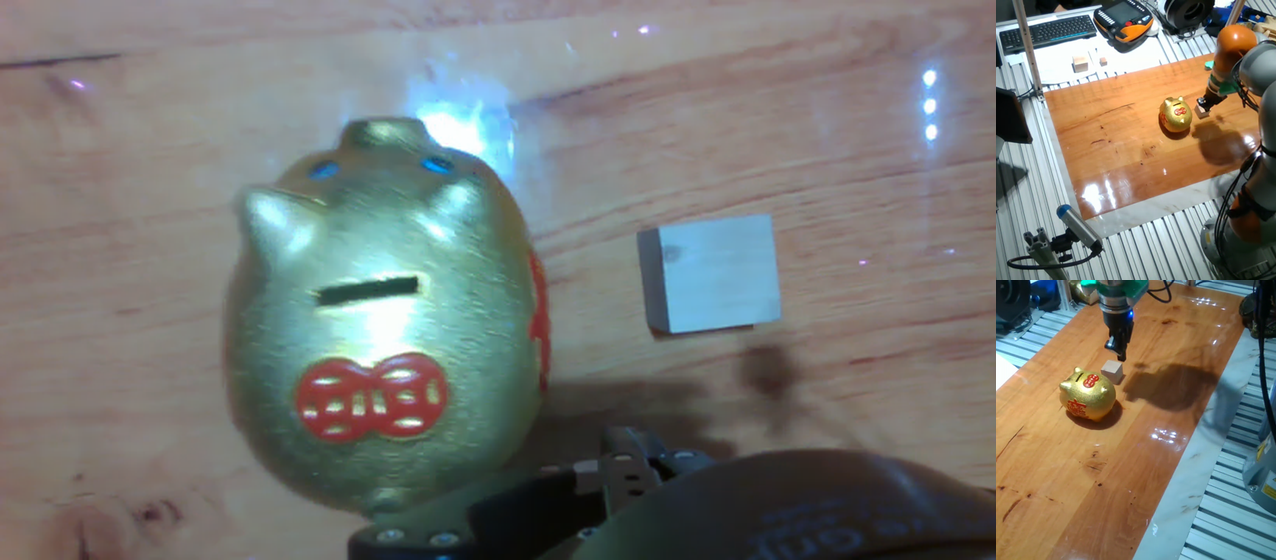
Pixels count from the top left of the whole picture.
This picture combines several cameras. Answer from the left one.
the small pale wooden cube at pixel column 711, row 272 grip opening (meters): 0.06
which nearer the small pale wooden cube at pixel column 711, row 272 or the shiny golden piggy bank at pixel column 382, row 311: shiny golden piggy bank
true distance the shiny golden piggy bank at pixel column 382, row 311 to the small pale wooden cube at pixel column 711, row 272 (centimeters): 15
